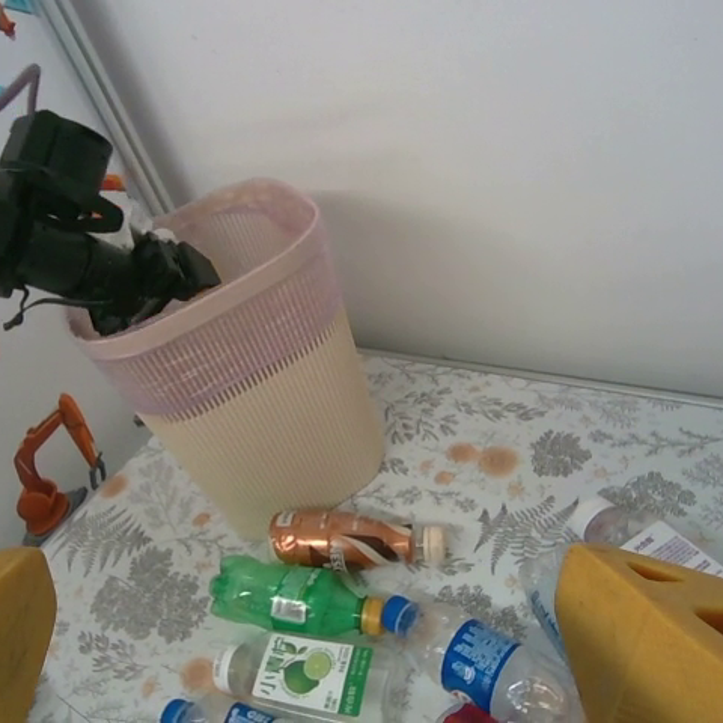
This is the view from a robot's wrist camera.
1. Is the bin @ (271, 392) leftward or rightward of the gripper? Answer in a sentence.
With respect to the fingers, the bin @ (271, 392) is located on the left.
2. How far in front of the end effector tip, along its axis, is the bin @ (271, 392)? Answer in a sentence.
For the fingertips to be even with the bin @ (271, 392), the arm must advance 0.402 metres.
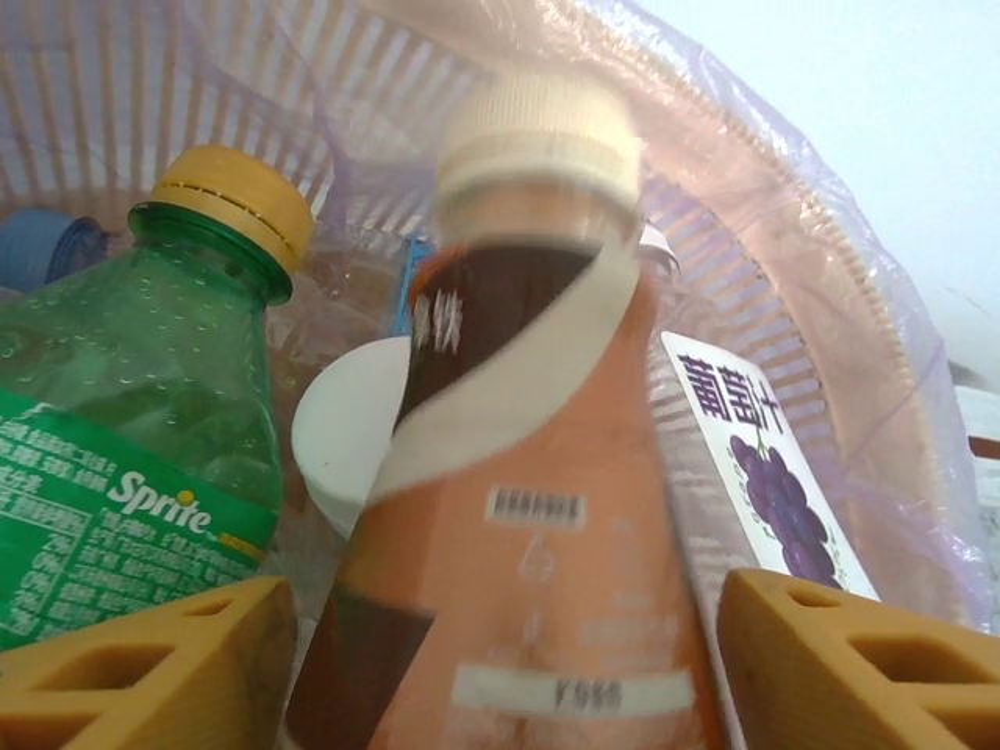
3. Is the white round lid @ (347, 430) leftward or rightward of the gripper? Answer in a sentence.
With respect to the fingers, the white round lid @ (347, 430) is located on the left.
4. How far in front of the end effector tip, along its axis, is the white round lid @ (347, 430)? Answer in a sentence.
For the fingertips to be even with the white round lid @ (347, 430), the arm must advance 0.038 metres.
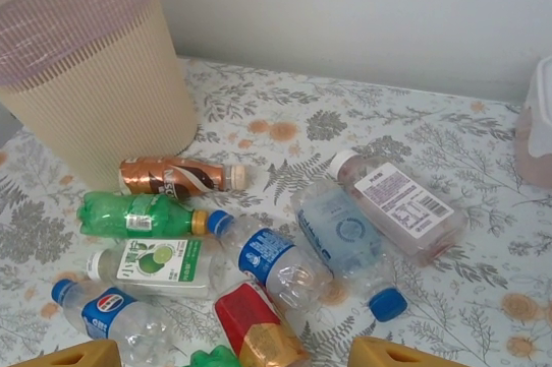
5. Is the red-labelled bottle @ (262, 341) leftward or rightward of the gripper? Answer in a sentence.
With respect to the fingers, the red-labelled bottle @ (262, 341) is located on the right.
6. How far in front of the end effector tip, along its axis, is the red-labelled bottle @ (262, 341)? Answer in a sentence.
For the fingertips to be even with the red-labelled bottle @ (262, 341), the arm must advance 0.199 metres.
